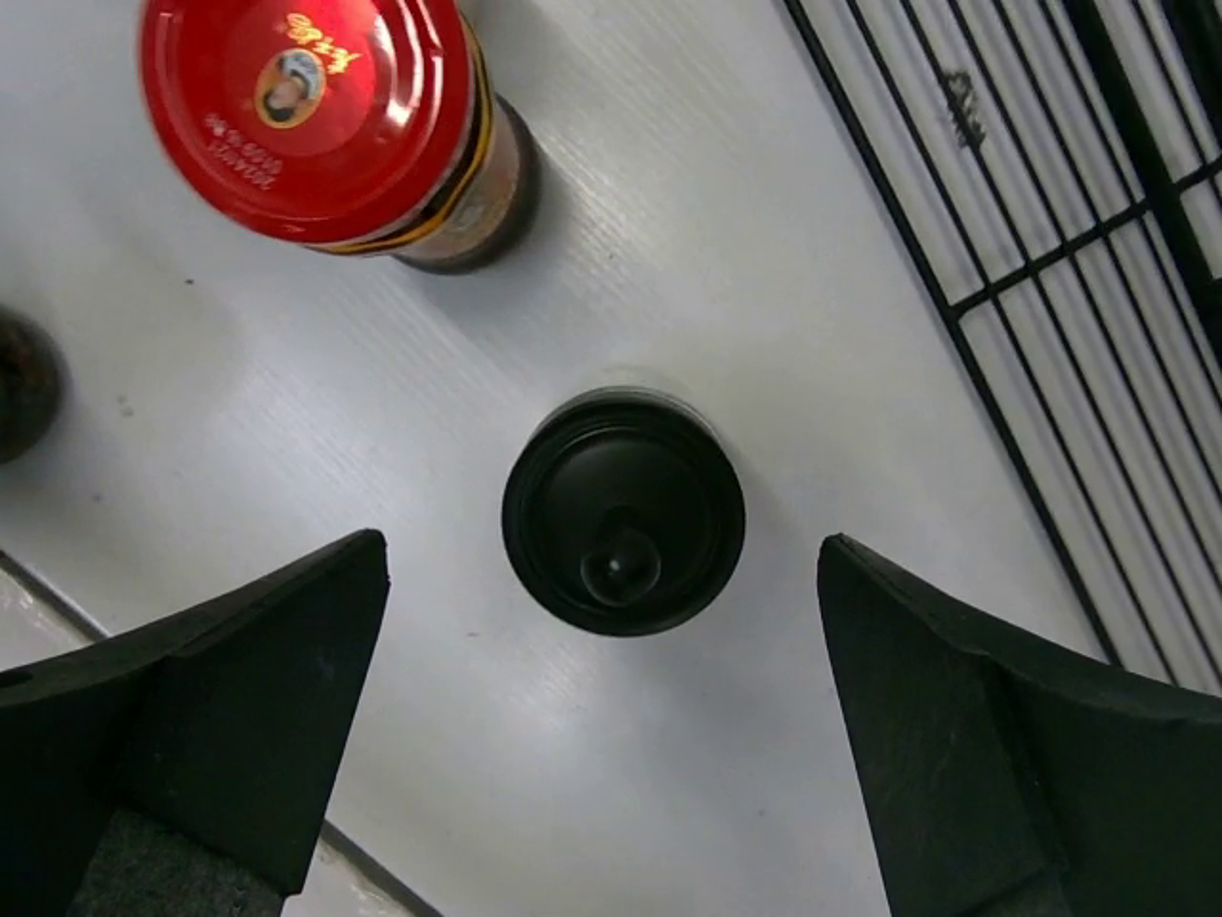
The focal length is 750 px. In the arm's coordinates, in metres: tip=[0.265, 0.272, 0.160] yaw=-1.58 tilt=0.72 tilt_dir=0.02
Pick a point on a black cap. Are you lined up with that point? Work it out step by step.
Black cap: at (600, 486)
Spot straight below the gripper: (598, 548)
Gap right in the image ~ -0.002 m
Gap up in the image ~ 0.007 m
Image right, in the arm's axes = (cos(yaw), sin(yaw)) = (cos(-1.58), sin(-1.58)) = (-0.009, -1.000)
Image up, in the arm's axes = (-sin(yaw), cos(yaw)) = (1.000, -0.009)
Move = gap right * image right + gap up * image up = -0.002 * (-0.009, -1.000) + 0.007 * (1.000, -0.009) = (0.007, 0.002) m
Target = tip + move = (0.265, 0.272) + (0.007, 0.002) = (0.272, 0.274) m
Length of the move = sqrt(0.007**2 + 0.002**2) = 0.007 m
Lined up (within 0.02 m)? 0.007 < 0.02, so yes
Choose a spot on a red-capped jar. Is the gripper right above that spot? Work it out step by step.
Red-capped jar: at (340, 125)
Spot straight below the gripper: (598, 548)
Gap right in the image ~ -0.051 m
Gap up in the image ~ 0.084 m
Image right, in the arm's axes = (cos(yaw), sin(yaw)) = (cos(-1.58), sin(-1.58)) = (-0.009, -1.000)
Image up, in the arm's axes = (-sin(yaw), cos(yaw)) = (1.000, -0.009)
Move = gap right * image right + gap up * image up = -0.051 * (-0.009, -1.000) + 0.084 * (1.000, -0.009) = (0.084, 0.050) m
Target = tip + move = (0.265, 0.272) + (0.084, 0.050) = (0.349, 0.322) m
Length of the move = sqrt(0.084**2 + 0.050**2) = 0.098 m
Lined up (within 0.02 m)? 0.098 >= 0.02, so no
